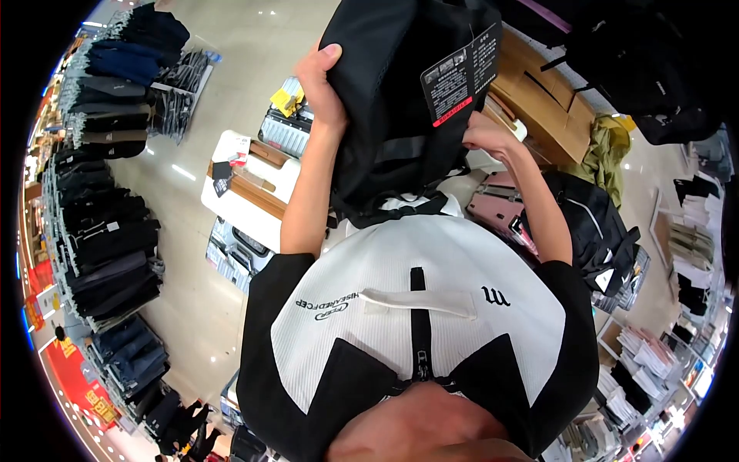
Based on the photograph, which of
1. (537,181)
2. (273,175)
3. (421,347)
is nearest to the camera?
(421,347)

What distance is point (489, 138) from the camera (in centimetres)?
31.8

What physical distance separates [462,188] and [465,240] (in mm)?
1351

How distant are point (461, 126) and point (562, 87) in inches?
42.90

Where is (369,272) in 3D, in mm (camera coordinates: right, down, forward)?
(-11, 43, 282)

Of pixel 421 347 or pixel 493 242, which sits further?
pixel 493 242

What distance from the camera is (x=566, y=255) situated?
1.067 ft

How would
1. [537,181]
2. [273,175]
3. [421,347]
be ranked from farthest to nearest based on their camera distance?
[273,175] → [537,181] → [421,347]

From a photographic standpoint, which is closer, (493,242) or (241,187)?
(493,242)

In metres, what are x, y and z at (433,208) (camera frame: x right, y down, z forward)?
(0.107, -0.055, 0.455)

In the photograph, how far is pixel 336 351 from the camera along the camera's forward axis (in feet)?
0.58

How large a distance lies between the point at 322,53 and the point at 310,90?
0.121ft

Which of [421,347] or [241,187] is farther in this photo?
[241,187]

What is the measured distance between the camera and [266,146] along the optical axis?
709 mm

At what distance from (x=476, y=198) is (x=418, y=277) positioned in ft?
4.15

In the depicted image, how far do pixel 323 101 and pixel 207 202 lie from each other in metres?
0.89

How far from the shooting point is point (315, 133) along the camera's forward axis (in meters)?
0.24

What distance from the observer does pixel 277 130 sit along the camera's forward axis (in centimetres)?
77.6

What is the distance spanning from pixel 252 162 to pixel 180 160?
2.26 meters

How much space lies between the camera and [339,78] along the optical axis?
177 millimetres

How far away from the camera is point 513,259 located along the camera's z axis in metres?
0.28

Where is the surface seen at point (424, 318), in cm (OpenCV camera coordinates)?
(4.1, 7.4, 20.3)

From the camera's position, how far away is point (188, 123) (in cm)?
149.0
